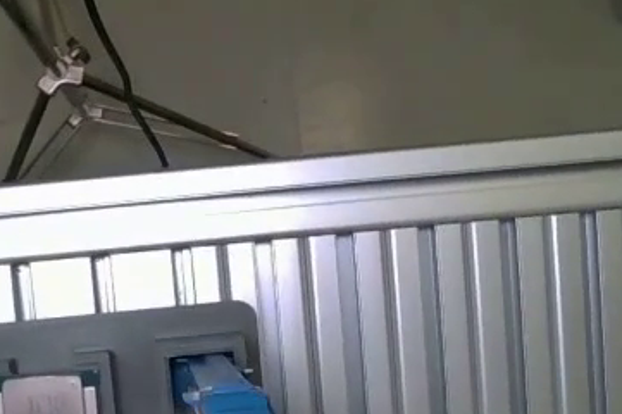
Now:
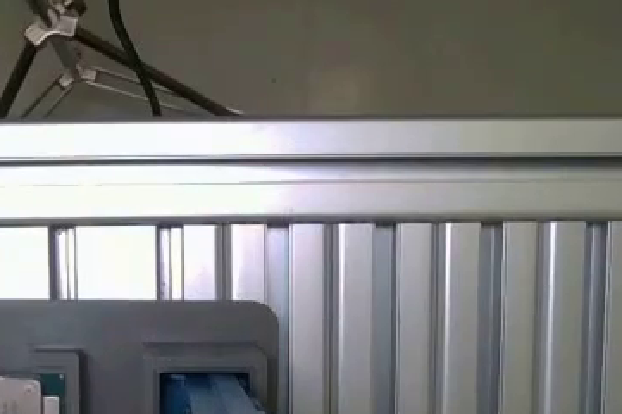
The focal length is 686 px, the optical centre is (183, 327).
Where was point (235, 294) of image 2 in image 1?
[234, 296]
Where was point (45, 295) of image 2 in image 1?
[89, 309]
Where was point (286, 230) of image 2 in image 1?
[269, 245]
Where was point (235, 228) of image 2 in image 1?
[230, 247]
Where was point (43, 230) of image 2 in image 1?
[86, 259]
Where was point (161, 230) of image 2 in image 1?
[174, 252]
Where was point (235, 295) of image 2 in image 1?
[233, 297]
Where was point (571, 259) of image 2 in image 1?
[492, 250]
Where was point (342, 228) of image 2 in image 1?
[311, 240]
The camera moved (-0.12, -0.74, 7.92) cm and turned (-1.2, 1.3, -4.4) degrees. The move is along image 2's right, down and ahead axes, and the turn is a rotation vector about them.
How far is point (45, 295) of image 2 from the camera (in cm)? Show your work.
In image 1: (89, 309)
Lens distortion: small
Without the rotation = (89, 309) rotated by (1.2, -1.3, 4.4) degrees = (75, 287)
Disparity in x = 75 - 45 = 30 px
Pixels from centre = 75 - 183 = -108 px
Depth = (focal length × move right - pixels from centre × move ahead) / disparity = (686 × (-0.12) - (-108) × 7.92) / 30 = (-82.32 - (-855.36)) / 30 = 773.04 / 30 = 25.8 cm
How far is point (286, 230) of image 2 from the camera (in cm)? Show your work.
In image 1: (269, 245)
Lens distortion: small
Without the rotation = (269, 245) rotated by (1.2, -1.3, 4.4) degrees = (260, 237)
Disparity in x = 260 - 286 = -26 px
Pixels from centre = 260 - 183 = 77 px
Depth = (focal length × move right - pixels from centre × move ahead) / disparity = (686 × (-0.12) - 77 × 7.92) / (-26) = (-82.32 - 609.84) / (-26) = -692.16 / (-26) = 26.6 cm
